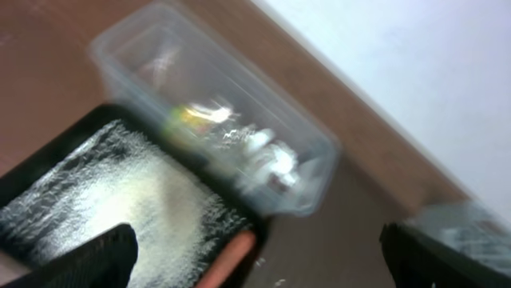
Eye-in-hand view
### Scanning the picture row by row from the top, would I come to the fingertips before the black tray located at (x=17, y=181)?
No.

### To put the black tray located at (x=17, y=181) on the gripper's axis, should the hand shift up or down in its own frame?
You'd move down.

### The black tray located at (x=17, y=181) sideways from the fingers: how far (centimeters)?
My estimate is 24.5 cm left.

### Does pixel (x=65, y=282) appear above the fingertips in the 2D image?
No.

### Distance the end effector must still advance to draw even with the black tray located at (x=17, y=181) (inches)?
That'd be 5.8 in.

